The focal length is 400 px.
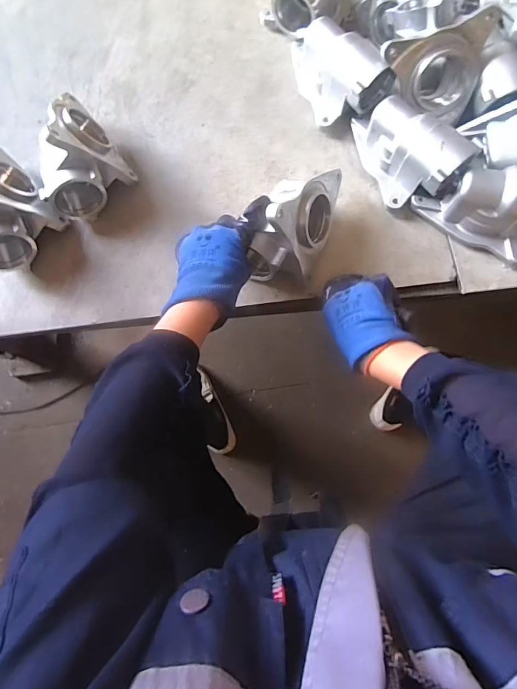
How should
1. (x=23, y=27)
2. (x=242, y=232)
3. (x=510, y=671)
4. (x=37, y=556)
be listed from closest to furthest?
(x=510, y=671) < (x=37, y=556) < (x=242, y=232) < (x=23, y=27)

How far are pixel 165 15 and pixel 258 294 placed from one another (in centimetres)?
51.6

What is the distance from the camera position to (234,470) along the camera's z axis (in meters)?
0.93

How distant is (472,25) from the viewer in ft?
1.49

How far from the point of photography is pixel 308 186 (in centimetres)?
46.4

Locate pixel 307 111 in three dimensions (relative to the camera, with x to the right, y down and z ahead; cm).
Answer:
(7.5, -36.0, 57.5)

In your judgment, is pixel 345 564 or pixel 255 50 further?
pixel 255 50

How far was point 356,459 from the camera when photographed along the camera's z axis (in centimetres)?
92.9

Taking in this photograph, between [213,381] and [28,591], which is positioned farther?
[213,381]

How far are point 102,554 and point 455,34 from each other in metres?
0.65

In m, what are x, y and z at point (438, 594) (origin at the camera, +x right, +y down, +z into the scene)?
(0.107, 0.146, 0.253)

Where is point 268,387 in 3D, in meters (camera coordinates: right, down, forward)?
(0.023, 0.094, 0.957)

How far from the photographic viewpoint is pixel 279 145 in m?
0.57

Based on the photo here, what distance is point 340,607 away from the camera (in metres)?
0.23

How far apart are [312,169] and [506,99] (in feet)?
0.85

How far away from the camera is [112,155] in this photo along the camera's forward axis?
1.813ft

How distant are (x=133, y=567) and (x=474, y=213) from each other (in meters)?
0.53

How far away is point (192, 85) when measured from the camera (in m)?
0.59

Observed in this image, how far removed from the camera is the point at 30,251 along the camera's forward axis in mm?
527

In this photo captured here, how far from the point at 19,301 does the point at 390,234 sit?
0.53 metres

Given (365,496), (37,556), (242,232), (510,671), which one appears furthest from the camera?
(365,496)

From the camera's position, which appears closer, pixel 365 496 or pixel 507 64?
pixel 507 64

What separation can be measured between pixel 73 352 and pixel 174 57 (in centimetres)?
67.5
